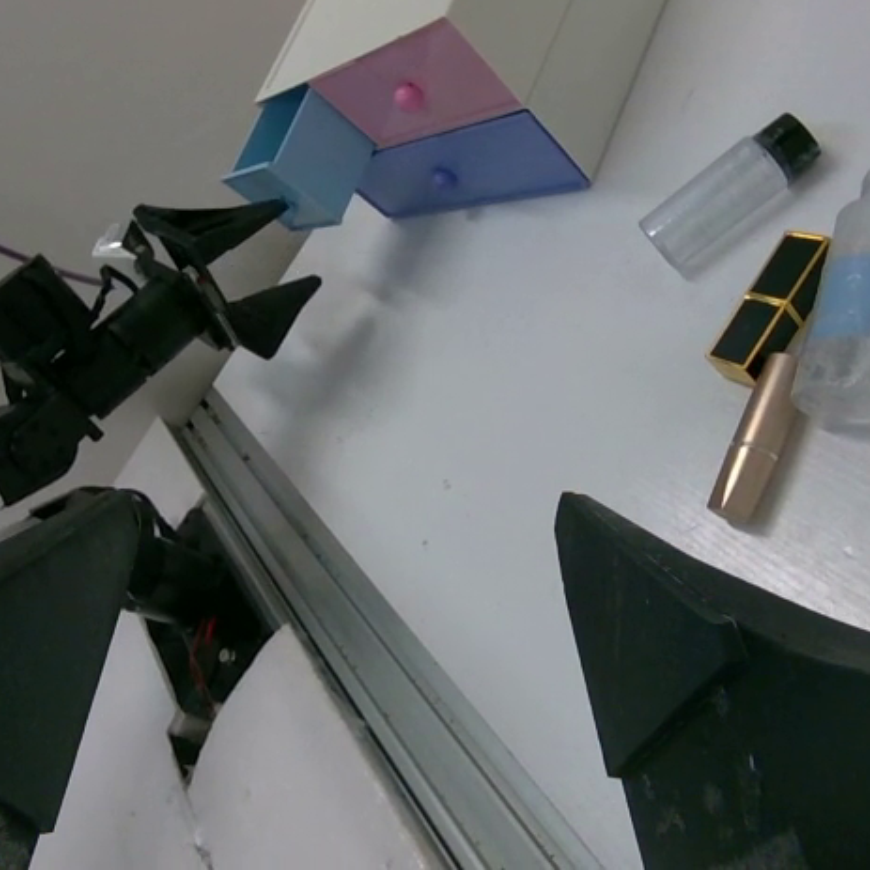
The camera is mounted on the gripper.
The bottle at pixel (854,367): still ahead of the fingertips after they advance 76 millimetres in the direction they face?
Yes

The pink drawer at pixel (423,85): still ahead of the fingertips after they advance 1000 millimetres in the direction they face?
No

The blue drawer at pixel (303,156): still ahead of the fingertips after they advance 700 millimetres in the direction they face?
No

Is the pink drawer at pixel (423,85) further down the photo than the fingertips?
No.

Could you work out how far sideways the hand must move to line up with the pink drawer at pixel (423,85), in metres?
Looks like 0.037 metres right.

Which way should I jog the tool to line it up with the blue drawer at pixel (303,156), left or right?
Left, I think.

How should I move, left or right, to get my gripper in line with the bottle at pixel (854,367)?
Right, as far as I can tell.

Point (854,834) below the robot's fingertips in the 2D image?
Yes.

